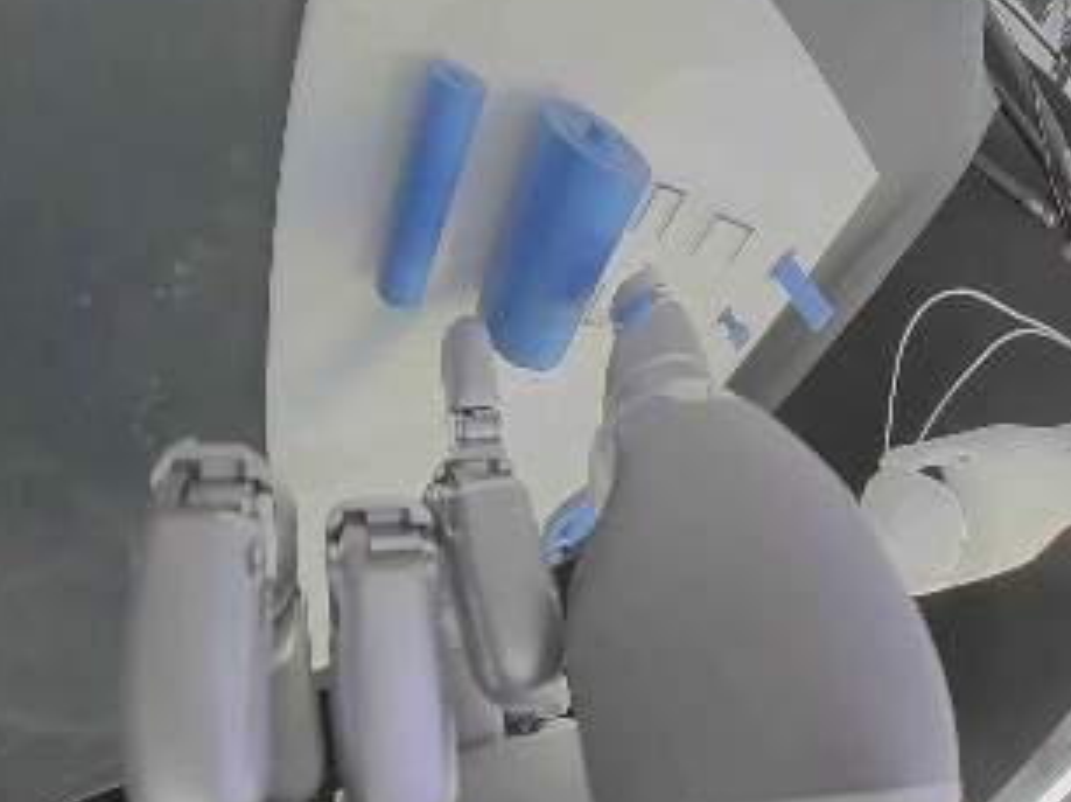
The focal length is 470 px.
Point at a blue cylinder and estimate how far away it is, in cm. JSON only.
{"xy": [453, 103], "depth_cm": 8.7}
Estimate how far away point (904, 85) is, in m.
0.232
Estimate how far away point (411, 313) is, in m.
0.140
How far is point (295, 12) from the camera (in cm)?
6.8
